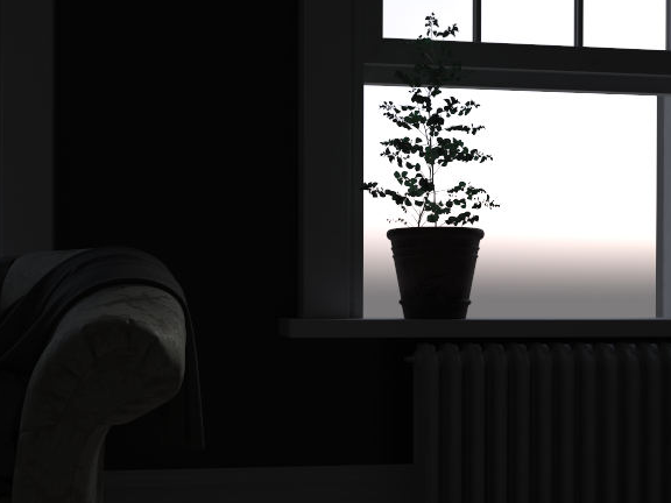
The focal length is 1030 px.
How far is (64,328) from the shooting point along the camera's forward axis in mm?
2386

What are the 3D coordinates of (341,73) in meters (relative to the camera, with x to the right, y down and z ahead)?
(0.02, -0.68, 3.99)

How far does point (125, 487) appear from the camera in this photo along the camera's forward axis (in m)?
3.88

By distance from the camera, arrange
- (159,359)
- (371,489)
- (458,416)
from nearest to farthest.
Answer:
(159,359) < (458,416) < (371,489)

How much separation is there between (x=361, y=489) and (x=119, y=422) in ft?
6.38

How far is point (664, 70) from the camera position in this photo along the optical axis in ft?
14.0

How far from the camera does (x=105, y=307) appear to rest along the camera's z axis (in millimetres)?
2434

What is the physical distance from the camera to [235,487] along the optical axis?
3955mm

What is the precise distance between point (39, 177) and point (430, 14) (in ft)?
5.38

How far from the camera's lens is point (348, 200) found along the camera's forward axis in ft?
13.0

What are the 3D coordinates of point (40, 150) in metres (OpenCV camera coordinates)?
(-1.08, -0.37, 3.77)

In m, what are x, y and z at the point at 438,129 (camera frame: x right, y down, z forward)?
(0.38, -0.45, 3.88)

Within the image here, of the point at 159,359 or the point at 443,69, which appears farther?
the point at 443,69

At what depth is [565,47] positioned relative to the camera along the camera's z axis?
421cm

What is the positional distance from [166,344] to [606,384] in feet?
7.03

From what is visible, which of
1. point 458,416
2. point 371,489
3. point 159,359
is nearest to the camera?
point 159,359

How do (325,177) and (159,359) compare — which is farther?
(325,177)

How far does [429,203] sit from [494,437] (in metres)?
0.95

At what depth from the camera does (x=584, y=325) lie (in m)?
3.96

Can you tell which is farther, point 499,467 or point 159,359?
point 499,467

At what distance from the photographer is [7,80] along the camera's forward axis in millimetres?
3755

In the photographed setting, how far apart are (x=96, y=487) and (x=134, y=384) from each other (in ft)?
1.01

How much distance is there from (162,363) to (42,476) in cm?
36
